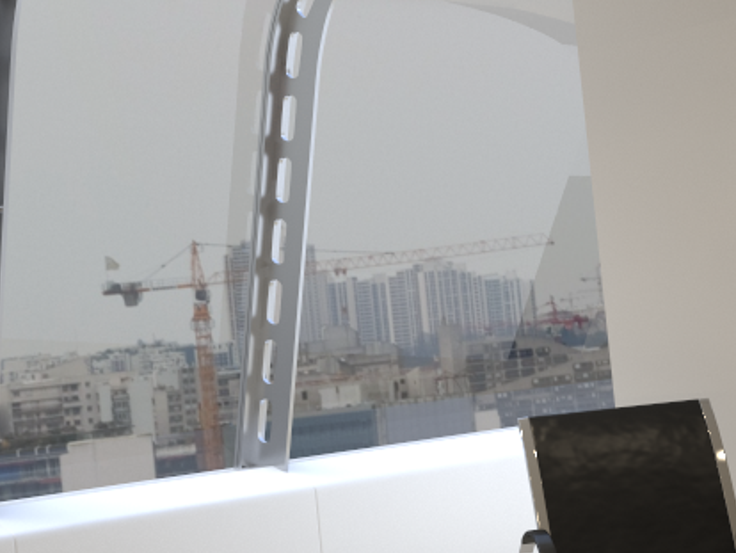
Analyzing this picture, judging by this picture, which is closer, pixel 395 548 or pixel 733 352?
pixel 733 352

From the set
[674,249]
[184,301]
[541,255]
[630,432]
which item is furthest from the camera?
[541,255]

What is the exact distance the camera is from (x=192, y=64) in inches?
286

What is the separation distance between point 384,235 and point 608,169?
2790mm

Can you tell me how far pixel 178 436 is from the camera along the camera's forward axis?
759 cm

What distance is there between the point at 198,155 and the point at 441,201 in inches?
62.1

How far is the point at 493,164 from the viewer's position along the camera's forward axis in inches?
339

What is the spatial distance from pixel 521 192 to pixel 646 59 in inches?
133

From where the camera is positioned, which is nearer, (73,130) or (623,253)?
(623,253)

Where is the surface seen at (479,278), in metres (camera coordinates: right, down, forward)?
(0.62, 0.01, 8.69)

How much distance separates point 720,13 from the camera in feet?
17.2

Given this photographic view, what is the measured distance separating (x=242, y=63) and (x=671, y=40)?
2.64 m

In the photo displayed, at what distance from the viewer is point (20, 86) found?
6.75 metres

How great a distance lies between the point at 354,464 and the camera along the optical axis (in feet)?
25.8

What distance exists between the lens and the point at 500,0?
27.1 feet

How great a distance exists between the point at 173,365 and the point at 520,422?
288 cm

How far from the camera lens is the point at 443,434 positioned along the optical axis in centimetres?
873

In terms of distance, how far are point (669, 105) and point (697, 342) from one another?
82 centimetres

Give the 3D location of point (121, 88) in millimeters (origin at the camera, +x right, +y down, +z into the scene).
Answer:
(-1083, -832, 7057)

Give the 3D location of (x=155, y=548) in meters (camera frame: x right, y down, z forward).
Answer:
(-0.92, 1.18, 6.91)

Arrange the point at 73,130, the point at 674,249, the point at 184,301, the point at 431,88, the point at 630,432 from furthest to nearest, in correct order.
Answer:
1. the point at 431,88
2. the point at 184,301
3. the point at 73,130
4. the point at 674,249
5. the point at 630,432

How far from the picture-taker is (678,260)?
5.36 metres
